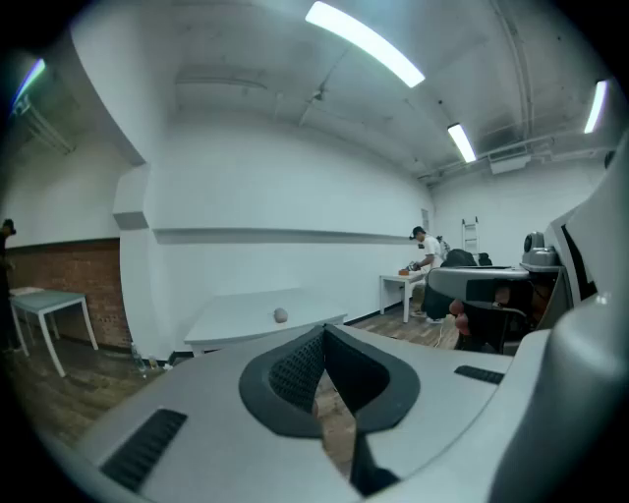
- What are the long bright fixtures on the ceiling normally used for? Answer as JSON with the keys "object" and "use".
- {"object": "ceiling light", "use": "lighting up a room"}
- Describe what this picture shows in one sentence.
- A wide fisheye view from a gripper with dark jaws shows a white-walled room with tables, a small roundish object on the nearest table, and a person in a cap working at another table.
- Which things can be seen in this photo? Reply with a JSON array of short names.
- ["gripper", "tables", "people", "ceiling lights", "brick wall", "ladder", "wooden floor", "small roundish object"]
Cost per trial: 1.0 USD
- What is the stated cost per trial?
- The cost per trial is 1.0 USD.
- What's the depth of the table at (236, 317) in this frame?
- 0.98 metres.
